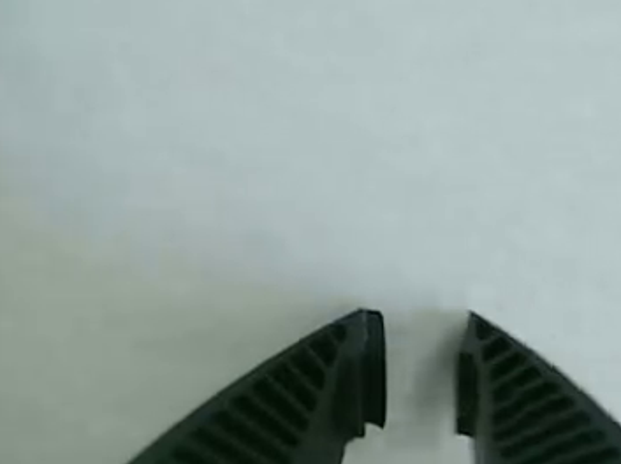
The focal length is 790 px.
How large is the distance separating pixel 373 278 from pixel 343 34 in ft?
0.139

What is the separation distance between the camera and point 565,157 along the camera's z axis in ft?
0.449

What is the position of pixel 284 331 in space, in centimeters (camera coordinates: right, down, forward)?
(-0.5, 1.7, 14.1)

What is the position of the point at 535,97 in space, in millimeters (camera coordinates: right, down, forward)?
(39, -24, 135)

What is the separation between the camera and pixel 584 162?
13.7 centimetres

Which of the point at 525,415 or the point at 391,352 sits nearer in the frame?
the point at 525,415

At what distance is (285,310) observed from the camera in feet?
0.461

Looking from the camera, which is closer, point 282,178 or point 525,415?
point 525,415

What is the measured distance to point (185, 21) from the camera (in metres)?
0.132

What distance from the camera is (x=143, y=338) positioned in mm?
141

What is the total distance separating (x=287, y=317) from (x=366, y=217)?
0.073ft

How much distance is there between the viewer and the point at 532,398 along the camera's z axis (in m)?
0.105

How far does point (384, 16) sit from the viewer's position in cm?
13.2

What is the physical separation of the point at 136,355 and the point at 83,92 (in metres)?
0.045

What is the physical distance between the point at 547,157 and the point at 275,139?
48 mm

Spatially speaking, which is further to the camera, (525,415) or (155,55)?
(155,55)

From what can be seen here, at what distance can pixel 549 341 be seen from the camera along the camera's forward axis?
0.474 feet

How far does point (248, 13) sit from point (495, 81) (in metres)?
0.043

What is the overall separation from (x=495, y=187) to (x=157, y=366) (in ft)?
0.217

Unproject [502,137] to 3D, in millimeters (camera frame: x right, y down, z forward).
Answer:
(33, -17, 136)

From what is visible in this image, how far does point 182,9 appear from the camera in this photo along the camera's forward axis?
131mm
